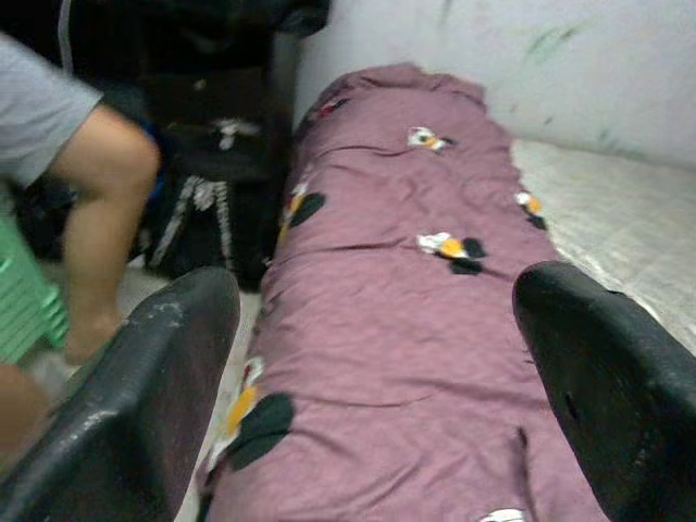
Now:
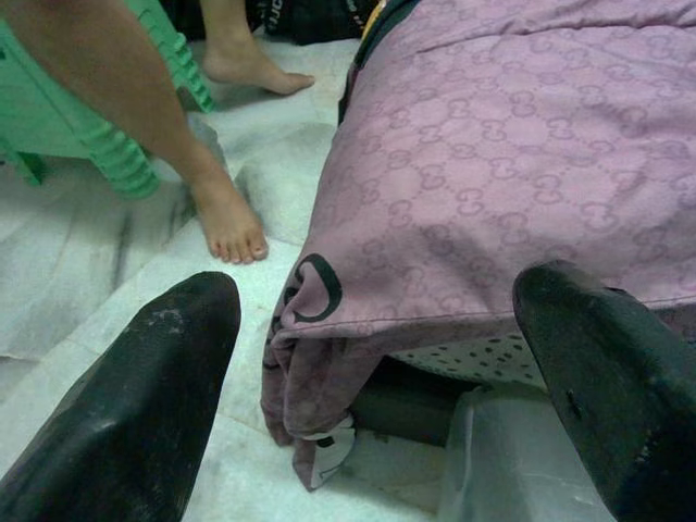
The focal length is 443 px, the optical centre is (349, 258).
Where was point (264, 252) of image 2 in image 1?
out of view
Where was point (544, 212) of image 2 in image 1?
out of view
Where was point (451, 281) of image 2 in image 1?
out of view
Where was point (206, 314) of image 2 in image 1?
on the gripper
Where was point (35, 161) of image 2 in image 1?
out of view
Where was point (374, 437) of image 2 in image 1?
out of view
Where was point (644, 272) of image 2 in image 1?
out of view
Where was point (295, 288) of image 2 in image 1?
out of view
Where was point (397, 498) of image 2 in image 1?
out of view
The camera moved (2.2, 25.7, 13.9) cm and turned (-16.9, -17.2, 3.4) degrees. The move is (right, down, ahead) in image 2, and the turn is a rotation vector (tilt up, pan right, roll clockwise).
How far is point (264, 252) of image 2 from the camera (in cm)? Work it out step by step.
Match in image 1: out of view, so can't triangulate
Depth ≈ 74.9 cm
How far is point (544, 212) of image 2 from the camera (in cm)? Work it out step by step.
Match in image 1: out of view, so can't triangulate
Depth ≈ 19.7 cm
